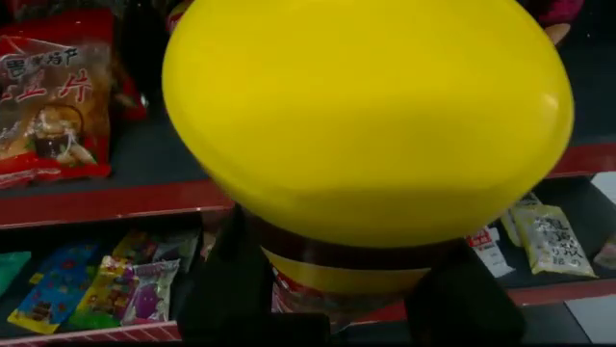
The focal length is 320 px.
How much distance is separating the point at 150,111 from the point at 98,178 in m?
0.176

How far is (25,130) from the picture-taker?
0.410 meters

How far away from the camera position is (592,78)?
49.8cm

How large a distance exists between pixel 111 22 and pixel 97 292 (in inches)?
23.67

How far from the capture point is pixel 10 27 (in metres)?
0.461

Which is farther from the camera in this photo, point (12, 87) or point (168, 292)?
point (168, 292)

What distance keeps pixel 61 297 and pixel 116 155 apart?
0.533 m

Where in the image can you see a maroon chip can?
(366, 115)

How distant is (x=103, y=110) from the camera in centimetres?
45.2

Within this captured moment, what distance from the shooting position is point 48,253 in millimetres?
805

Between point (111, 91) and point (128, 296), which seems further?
point (128, 296)

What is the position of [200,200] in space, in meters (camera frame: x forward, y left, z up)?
(0.388, 0.134, -0.027)

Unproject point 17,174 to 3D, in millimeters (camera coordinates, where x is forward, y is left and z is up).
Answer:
(404, 380, 5)

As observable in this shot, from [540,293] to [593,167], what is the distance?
1.471 ft

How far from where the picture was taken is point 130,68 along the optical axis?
1.851ft

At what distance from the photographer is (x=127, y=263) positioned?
0.775 meters

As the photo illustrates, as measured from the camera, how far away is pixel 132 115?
527 mm

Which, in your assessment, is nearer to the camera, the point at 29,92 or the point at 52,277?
the point at 29,92
